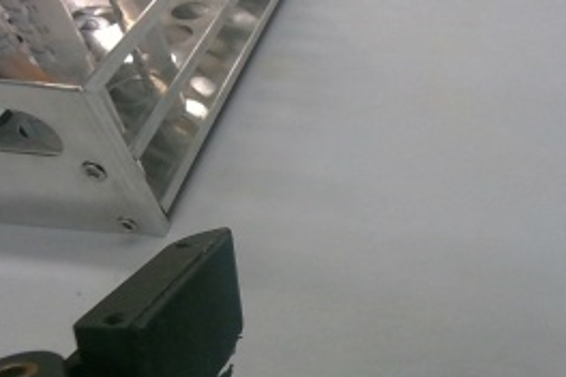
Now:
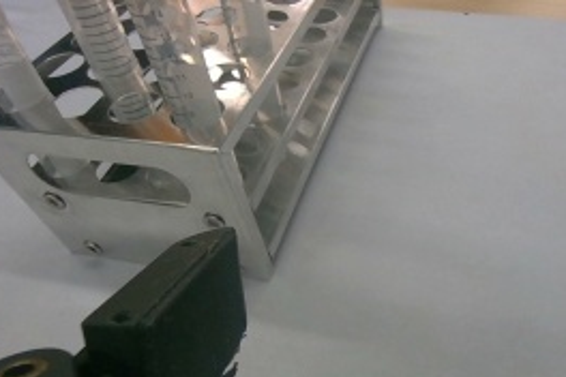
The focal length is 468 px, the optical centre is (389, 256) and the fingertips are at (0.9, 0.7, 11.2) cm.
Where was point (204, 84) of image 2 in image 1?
[60, 17]
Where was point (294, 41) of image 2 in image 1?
out of view
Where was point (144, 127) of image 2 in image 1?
[2, 66]
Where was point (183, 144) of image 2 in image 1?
[41, 82]
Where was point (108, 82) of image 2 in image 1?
out of view
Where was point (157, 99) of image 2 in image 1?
[19, 39]
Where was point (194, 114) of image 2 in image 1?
[54, 51]
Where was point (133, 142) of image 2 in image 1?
out of view
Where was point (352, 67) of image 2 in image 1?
[257, 28]
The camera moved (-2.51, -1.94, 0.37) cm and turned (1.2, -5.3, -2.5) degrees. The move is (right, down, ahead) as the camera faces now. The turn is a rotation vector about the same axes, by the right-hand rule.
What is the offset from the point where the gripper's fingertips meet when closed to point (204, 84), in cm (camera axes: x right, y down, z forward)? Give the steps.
Match in image 1: (60, 17)
Lens distortion: small
Corrected for the turn = (60, 17) rotated by (-1.2, 5.3, 2.5) degrees = (133, 30)
Shift in x = 133 - 204 = -71 px
Pixels from centre = 133 - 389 = -256 px
Depth = (focal length × move right - pixels from centre × move ahead) / shift = (468 × (-2.51) - (-256) × 0.37) / (-71) = (-1174.68 - (-94.72)) / (-71) = -1079.96 / (-71) = 15.2 cm
Right of the camera = (x - centre x) × depth / focal length = (204 - 389) × 15.2 / 468 = -6.0 cm
Down from the camera = (y - centre y) × depth / focal length = (84 - 256) × 15.2 / 468 = -5.6 cm
From the fingertips = (right, down, depth) - fingertips = (-6.0, -5.6, 15.2) - (0.9, 0.7, 11.2) = (-6.9, -6.3, 4.0) cm
Between the fingers? no
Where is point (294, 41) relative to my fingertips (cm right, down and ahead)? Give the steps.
Match in image 1: out of view, so can't triangulate
Depth by eye ≈ 19.9 cm
Right of the camera = (x - centre x) × depth / focal length = (294 - 389) × 19.9 / 468 = -4.0 cm
Down from the camera = (y - centre y) × depth / focal length = (41 - 256) × 19.9 / 468 = -9.1 cm
From the fingertips = (right, down, depth) - fingertips = (-4.0, -9.1, 19.9) - (0.9, 0.7, 11.2) = (-4.9, -9.8, 8.7) cm
Between the fingers? no
